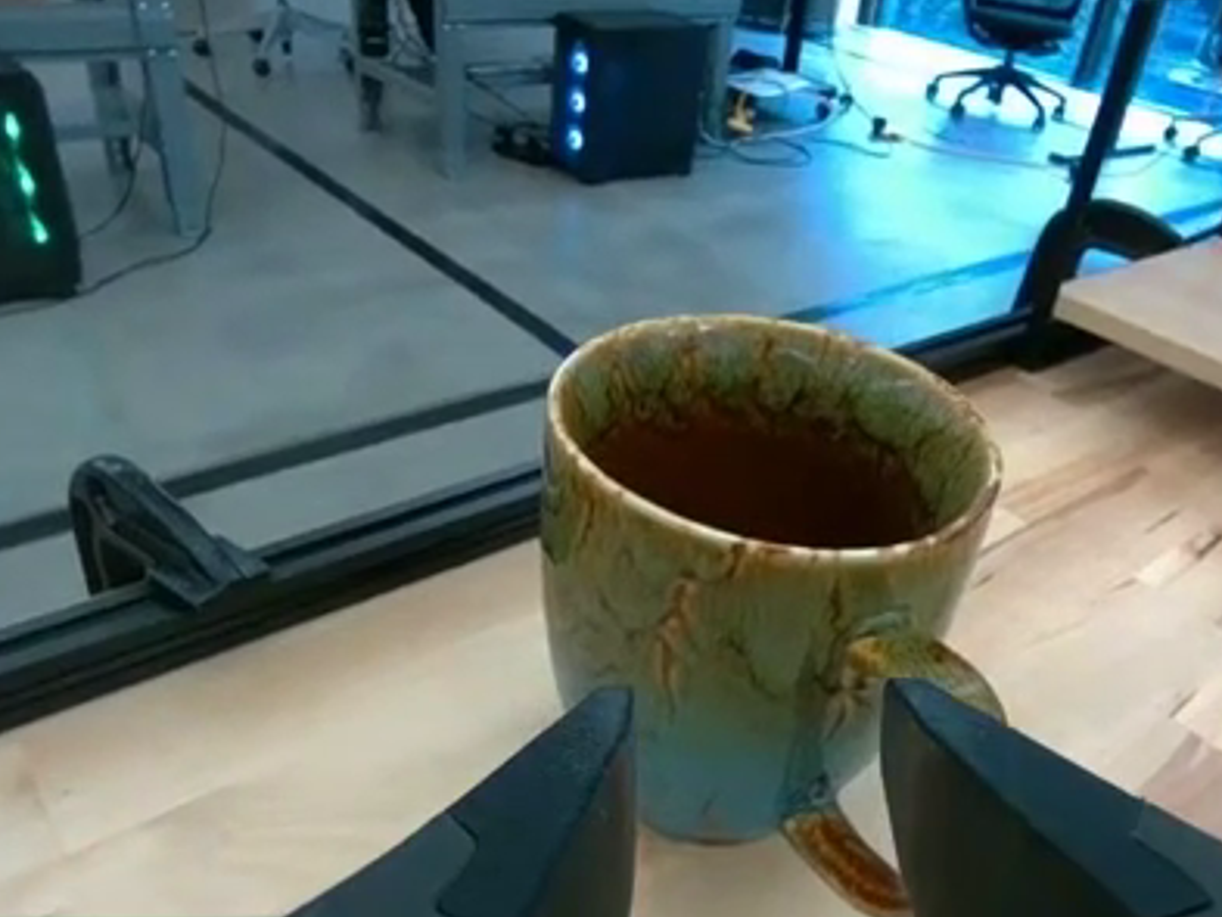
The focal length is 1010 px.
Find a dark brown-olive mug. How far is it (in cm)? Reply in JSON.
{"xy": [754, 573], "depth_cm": 18.3}
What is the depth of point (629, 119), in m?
3.150
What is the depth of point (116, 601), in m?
0.286
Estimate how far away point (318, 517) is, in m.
1.685
